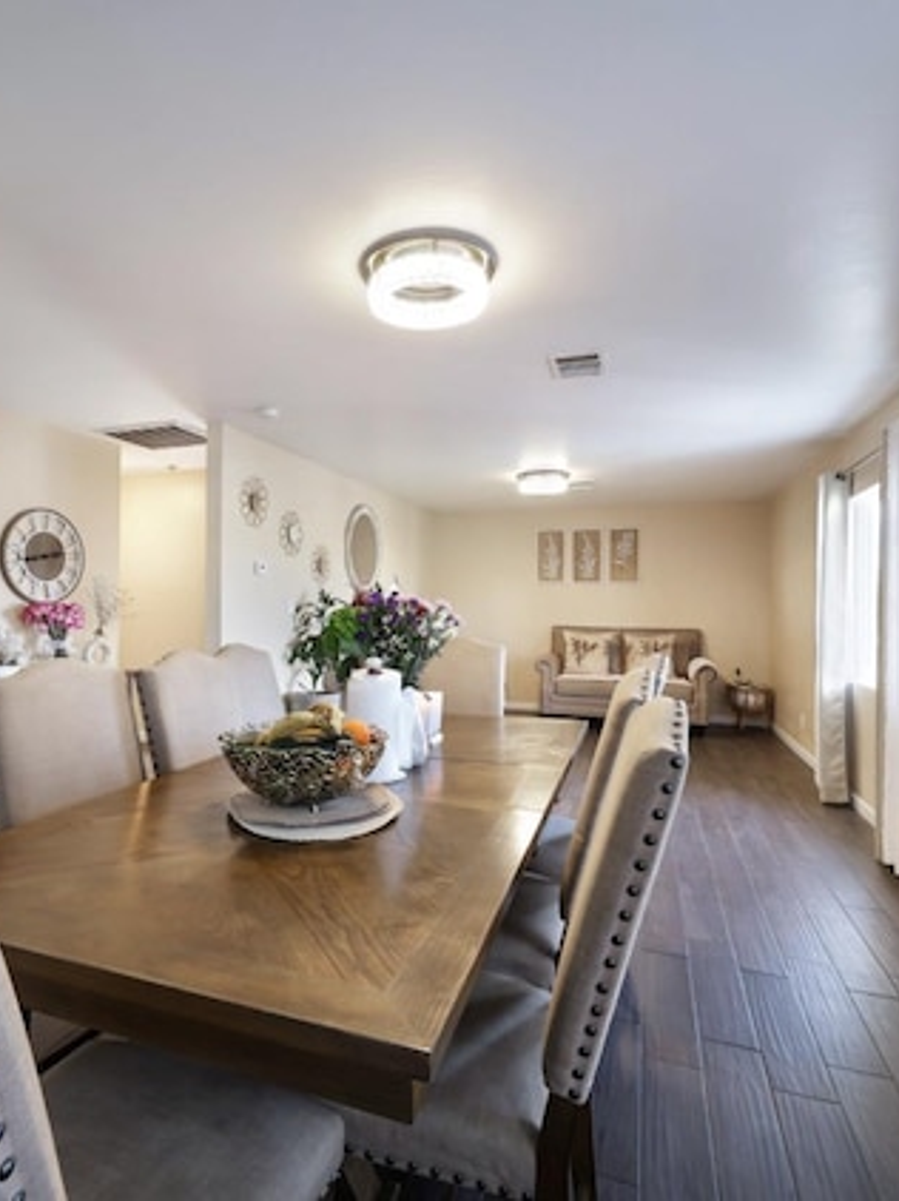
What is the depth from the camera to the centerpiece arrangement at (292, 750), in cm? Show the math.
Edges: (239, 782), (382, 734)
Real span parallel to the image plane ≈ 29.8 cm
Span in the image = √((382 - 239)² + (782 - 734)²) = 151 px
Focal length ≈ 710 px
Depth = focal length × real span / span in the image = 710 × 29.8 / 151 = 140.1 cm
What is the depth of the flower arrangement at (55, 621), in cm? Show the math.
Edges: (17, 617), (86, 617)
Real span parallel to the image plane ≈ 40.1 cm
Span in the image = 86 - 17 = 69 px
Depth = focal length × real span / span in the image = 710 × 40.1 / 69 = 412.6 cm
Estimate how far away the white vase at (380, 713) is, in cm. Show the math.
Edges: (363, 667), (395, 782)
Real span parallel to the image plane ≈ 30.7 cm
Span in the image = √((395 - 363)² + (782 - 667)²) = 119 px
Depth = focal length × real span / span in the image = 710 × 30.7 / 119 = 183.2 cm
